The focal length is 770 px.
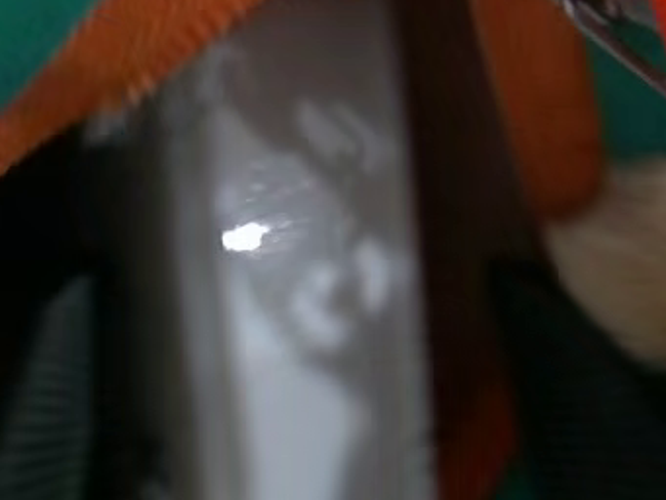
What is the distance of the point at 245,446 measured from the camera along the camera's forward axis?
79mm

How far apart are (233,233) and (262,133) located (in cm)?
1.1

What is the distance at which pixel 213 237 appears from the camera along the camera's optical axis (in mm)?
77

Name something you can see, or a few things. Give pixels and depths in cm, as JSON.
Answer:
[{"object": "glossy white box", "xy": [297, 344], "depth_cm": 8.0}]

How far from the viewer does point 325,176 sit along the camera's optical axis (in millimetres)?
81

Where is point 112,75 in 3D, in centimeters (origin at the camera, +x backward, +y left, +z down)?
(-6.2, 1.8, -1.5)

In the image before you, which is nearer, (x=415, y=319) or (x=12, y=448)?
(x=12, y=448)

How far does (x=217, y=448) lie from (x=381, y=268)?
2.6 cm

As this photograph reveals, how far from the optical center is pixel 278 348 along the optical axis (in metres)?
0.080

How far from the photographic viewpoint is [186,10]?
61 mm

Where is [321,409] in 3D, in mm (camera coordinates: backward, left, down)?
(-82, 1, 17)

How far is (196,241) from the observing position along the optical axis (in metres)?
0.077

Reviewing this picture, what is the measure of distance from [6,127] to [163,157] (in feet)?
0.062

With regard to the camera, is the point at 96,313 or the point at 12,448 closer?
the point at 12,448

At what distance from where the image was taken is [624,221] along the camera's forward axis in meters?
0.078

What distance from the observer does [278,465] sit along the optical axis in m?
0.081
